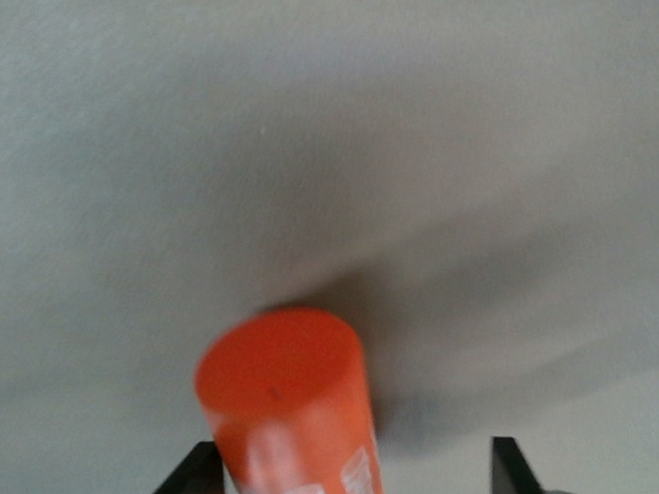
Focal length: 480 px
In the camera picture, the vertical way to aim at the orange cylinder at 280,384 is up.
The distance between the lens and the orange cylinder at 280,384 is 12 centimeters.
